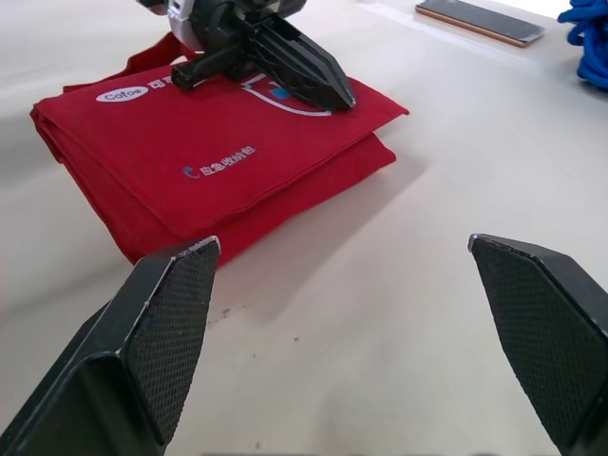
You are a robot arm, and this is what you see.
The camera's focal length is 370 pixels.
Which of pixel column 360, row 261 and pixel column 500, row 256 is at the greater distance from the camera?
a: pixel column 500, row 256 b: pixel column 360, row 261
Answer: b
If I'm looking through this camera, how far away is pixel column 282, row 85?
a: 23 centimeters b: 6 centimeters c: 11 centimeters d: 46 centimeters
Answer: a
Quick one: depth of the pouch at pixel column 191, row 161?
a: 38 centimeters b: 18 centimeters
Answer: b
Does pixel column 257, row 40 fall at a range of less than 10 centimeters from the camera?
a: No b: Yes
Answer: a
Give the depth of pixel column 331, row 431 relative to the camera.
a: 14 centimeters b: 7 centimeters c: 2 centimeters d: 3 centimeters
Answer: a
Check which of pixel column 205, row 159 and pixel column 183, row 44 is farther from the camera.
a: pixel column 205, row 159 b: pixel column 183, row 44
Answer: b
